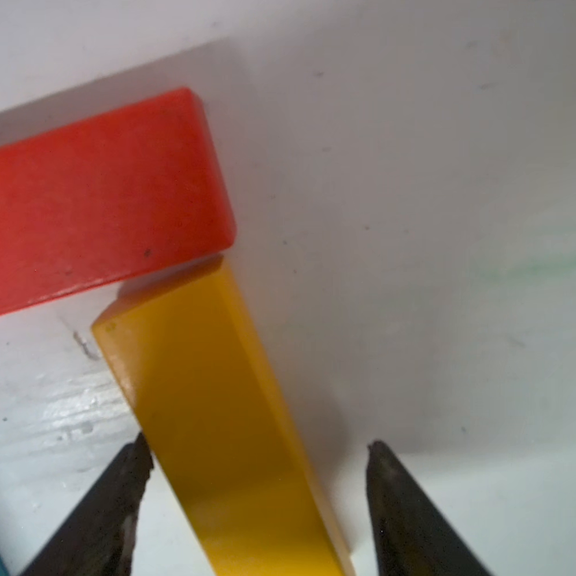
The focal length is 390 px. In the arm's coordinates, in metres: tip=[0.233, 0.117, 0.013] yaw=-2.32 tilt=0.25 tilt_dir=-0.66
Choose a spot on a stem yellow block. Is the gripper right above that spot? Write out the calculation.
Stem yellow block: at (176, 335)
Spot straight below the gripper: (248, 464)
Offset right in the image: about -0.013 m
Offset up in the image: about 0.037 m
Image right, in the arm's axes = (cos(yaw), sin(yaw)) = (cos(-2.32), sin(-2.32)) = (-0.681, -0.732)
Image up, in the arm's axes = (-sin(yaw), cos(yaw)) = (0.732, -0.681)
Move = offset right * image right + offset up * image up = -0.013 * (-0.681, -0.732) + 0.037 * (0.732, -0.681) = (0.036, -0.016) m
New position = tip + move = (0.233, 0.117) + (0.036, -0.016) = (0.269, 0.101) m
Length of the move = sqrt(0.036^2 + (-0.016)^2) = 0.039 m
Lined up (within 0.02 m)? 0.039 >= 0.02, so no
